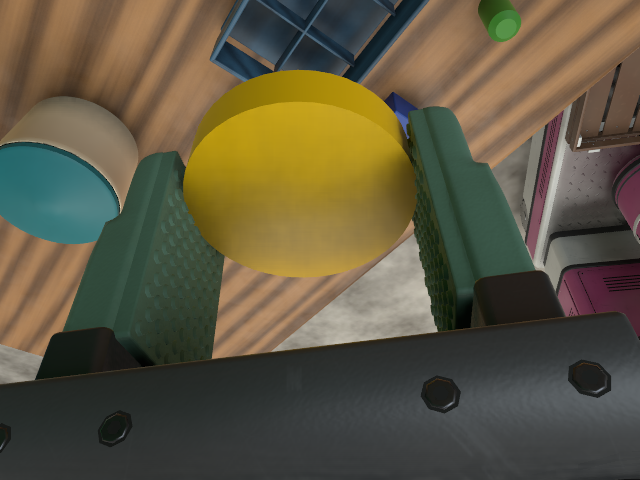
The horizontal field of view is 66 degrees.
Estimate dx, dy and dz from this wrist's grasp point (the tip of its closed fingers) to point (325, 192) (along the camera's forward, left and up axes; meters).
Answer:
(-0.020, -0.005, -0.003)

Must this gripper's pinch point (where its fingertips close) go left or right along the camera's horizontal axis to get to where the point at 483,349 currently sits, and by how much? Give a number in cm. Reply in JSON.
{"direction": "right", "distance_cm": 2.5}

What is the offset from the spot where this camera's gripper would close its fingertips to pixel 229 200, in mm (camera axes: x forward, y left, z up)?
(-16, 17, -5)

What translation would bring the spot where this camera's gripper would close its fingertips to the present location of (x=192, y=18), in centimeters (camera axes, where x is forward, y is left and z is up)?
(41.2, 13.7, 23.1)

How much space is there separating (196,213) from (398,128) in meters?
0.052

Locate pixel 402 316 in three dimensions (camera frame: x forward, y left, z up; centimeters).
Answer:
(228.2, -38.3, -35.5)

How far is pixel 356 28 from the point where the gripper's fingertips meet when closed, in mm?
465

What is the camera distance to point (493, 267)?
0.261 ft

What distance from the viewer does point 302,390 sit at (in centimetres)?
6.5

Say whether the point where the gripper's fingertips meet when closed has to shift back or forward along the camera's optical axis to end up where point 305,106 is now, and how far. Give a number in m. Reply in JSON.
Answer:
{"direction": "back", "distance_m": 0.031}

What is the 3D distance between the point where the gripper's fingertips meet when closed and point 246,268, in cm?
73.1

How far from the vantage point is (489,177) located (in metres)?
0.094

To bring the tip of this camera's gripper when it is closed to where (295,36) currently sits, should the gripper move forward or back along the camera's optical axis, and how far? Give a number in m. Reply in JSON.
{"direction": "forward", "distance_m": 0.398}

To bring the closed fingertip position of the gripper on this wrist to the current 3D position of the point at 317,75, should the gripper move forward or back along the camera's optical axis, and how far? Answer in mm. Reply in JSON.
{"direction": "back", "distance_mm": 24}

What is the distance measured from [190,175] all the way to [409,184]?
0.050m

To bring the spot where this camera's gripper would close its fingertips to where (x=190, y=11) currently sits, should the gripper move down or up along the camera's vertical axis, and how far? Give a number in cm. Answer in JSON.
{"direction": "up", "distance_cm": 23.6}

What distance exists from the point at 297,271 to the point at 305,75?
54 mm

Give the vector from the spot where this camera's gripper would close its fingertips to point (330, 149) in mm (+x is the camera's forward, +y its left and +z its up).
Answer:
(-26, -6, 5)

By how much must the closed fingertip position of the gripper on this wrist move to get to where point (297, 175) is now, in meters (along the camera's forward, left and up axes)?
(-0.023, 0.001, 0.000)

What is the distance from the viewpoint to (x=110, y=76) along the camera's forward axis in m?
0.594
